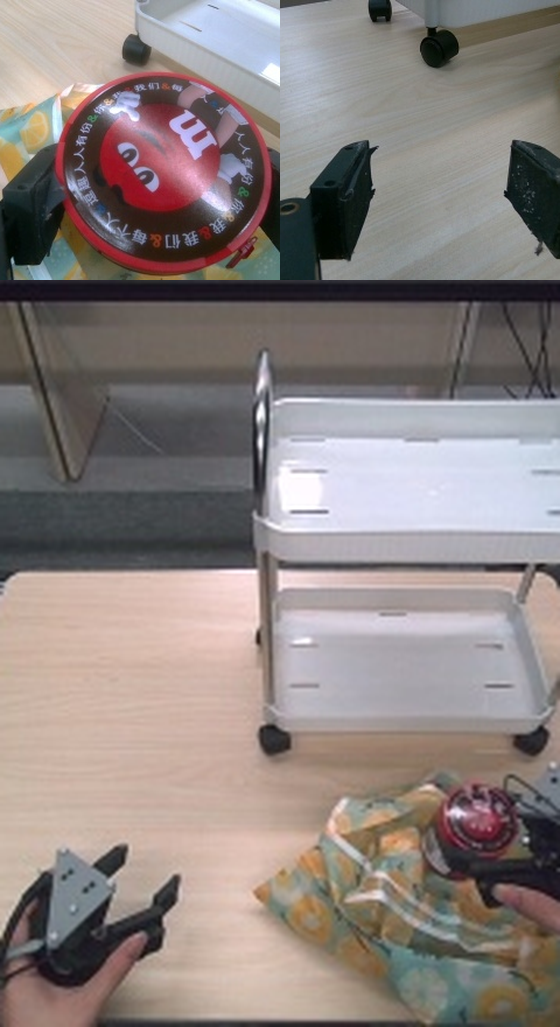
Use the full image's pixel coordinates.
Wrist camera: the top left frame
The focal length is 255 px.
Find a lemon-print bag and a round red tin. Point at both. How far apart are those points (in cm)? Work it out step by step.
Lemon-print bag: pixel (25, 134), depth ≈ 18.6 cm
Round red tin: pixel (163, 173), depth ≈ 7.7 cm
Difference across the image ≈ 8.9 cm
Depth difference = 18.6 - 7.7 = 10.9 cm
Straight-line distance = √(difference across the image² + depth difference²) = √(8.9² + 10.9²) = 14.1 cm
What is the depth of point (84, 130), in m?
0.083
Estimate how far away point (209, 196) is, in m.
0.074
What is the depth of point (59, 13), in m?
0.417
